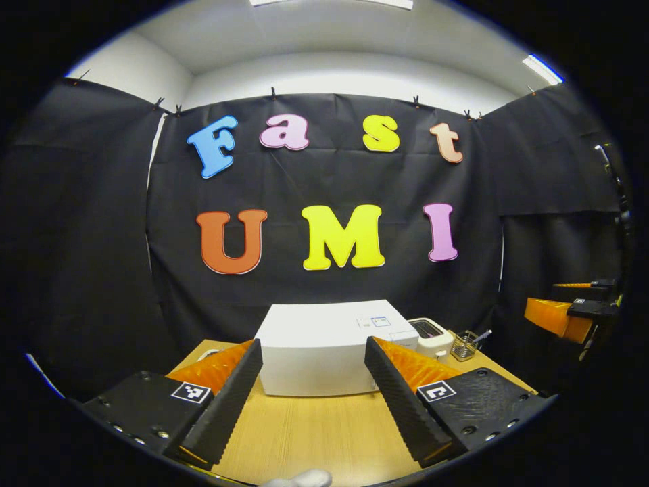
### Work out how far the spot at pixel (447, 143) is from the camera's viewpoint.
87.4 cm

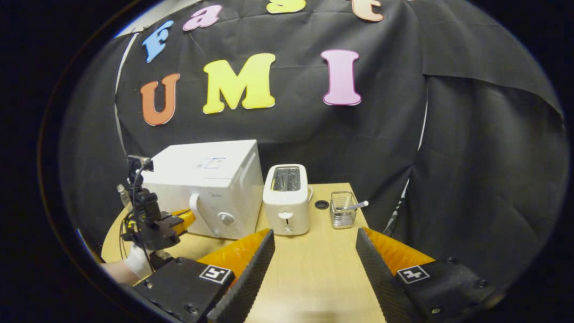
### Work out how far the spot at pixel (237, 48) is from the camera's viewpoint.
64.0 cm

